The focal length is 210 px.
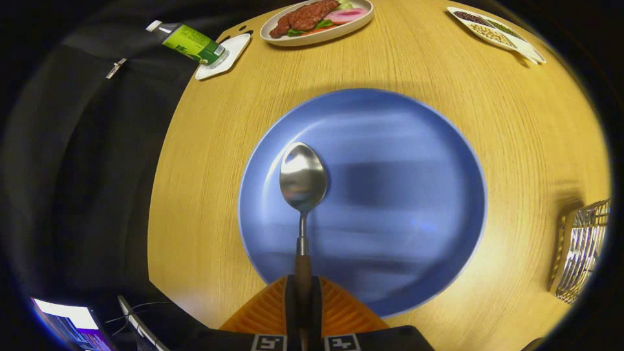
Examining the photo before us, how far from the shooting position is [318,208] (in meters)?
0.18

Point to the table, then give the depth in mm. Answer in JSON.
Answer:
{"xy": [197, 214], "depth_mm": 252}

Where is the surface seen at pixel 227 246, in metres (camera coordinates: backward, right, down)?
(-0.217, -0.097, 0.092)

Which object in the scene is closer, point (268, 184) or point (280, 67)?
point (268, 184)

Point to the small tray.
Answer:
(493, 33)

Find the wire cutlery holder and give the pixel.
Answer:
(582, 250)

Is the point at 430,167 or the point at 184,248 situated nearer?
the point at 430,167

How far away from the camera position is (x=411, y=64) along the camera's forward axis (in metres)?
0.18

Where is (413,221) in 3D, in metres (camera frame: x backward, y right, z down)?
(-0.143, 0.077, 0.038)

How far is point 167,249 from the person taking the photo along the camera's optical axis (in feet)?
0.91

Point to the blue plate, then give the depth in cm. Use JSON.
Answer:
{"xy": [417, 150], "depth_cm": 15.5}

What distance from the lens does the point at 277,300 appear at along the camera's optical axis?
0.312ft

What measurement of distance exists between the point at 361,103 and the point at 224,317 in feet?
1.08

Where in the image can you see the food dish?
(317, 18)

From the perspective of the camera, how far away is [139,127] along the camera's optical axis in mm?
557

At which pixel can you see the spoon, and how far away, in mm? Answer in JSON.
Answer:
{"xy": [303, 180], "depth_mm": 176}

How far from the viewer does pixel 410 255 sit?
5.35 inches

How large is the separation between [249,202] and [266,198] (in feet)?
0.05

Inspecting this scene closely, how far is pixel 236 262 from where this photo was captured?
207 mm

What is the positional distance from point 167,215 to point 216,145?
0.546ft

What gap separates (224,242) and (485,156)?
285mm

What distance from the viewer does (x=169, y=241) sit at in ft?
0.90

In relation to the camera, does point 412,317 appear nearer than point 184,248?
Yes
